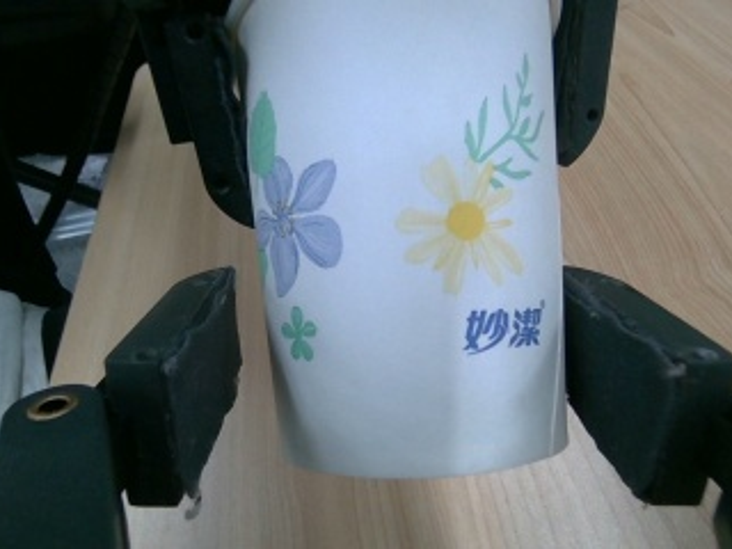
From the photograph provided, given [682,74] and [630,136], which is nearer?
[630,136]

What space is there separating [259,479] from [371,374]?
136 millimetres

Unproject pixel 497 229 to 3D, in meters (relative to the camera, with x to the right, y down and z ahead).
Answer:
(0.021, -0.007, 0.080)

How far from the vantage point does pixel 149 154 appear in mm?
338

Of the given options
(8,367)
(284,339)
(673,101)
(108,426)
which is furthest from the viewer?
(673,101)

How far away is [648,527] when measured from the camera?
6.59 inches

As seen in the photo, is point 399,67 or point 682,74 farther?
point 682,74

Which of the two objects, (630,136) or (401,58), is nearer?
(401,58)

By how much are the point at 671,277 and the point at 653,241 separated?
2.2cm

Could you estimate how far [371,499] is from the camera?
0.598 ft

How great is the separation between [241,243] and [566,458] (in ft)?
0.619

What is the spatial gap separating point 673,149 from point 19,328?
0.400m

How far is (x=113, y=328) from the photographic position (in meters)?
0.247

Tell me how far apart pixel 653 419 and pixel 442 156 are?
0.048m

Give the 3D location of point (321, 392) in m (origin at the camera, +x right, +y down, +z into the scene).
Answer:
(-0.007, 0.019, 0.082)

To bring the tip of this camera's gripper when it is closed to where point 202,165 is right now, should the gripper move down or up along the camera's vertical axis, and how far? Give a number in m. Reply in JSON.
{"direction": "up", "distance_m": 0.028}

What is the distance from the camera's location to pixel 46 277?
1.267 feet

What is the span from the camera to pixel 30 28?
0.282 m

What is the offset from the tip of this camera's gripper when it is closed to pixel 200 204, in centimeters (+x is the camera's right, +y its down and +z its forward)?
(-10.6, -4.9, 18.6)

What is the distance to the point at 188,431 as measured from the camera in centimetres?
7.3

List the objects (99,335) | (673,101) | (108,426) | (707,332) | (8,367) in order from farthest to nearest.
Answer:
(673,101)
(8,367)
(99,335)
(707,332)
(108,426)

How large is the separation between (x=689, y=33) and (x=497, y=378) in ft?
1.271

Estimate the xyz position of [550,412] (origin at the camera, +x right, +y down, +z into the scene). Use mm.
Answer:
(27, 21, 74)

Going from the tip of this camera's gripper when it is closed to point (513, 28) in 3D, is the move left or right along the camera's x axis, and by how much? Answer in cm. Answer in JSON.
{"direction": "right", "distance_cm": 1.7}

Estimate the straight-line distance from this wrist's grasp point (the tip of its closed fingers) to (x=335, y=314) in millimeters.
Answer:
35

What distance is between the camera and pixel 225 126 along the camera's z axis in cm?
9.3

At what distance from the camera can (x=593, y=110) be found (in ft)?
0.360
